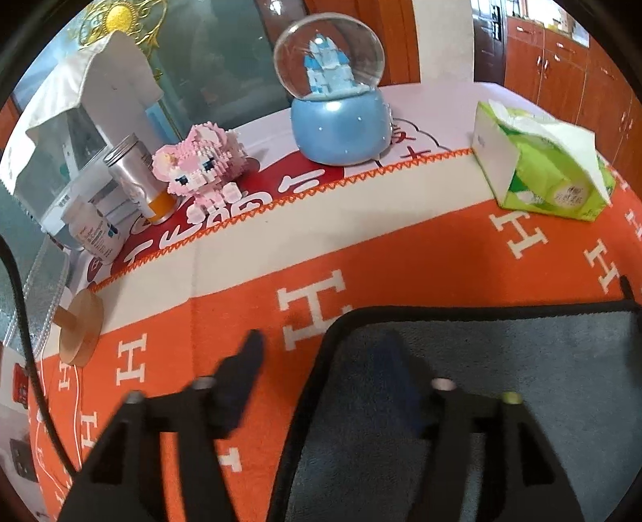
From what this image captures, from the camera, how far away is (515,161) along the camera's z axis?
0.417 ft

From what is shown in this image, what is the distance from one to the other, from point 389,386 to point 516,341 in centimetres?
7.8

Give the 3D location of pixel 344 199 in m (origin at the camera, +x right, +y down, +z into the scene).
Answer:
(0.020, -0.052, 0.204)

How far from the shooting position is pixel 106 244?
231mm

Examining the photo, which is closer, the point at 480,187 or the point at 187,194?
the point at 480,187

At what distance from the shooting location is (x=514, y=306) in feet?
0.372

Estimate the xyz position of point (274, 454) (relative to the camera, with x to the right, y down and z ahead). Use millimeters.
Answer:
(-26, 107, 106)

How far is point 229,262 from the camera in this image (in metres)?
0.191

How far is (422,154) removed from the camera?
225 millimetres

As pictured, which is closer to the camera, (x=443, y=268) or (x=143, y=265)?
(x=443, y=268)

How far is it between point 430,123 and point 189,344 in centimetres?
35.2

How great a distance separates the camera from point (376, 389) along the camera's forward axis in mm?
111

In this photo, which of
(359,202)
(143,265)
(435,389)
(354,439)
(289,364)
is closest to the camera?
(435,389)

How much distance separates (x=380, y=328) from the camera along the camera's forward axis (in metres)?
0.127

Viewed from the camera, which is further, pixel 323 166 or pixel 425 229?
pixel 323 166

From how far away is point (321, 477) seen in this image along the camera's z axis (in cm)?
8.6

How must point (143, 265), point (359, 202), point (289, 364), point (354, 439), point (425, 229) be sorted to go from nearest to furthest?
point (354, 439)
point (289, 364)
point (425, 229)
point (359, 202)
point (143, 265)

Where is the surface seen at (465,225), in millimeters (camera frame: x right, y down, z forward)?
(109, -28, 165)

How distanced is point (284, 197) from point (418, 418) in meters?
0.203

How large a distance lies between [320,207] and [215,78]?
0.382m

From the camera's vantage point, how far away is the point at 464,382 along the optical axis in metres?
0.100

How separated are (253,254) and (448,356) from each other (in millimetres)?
154

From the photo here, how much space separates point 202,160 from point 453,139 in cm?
26.9
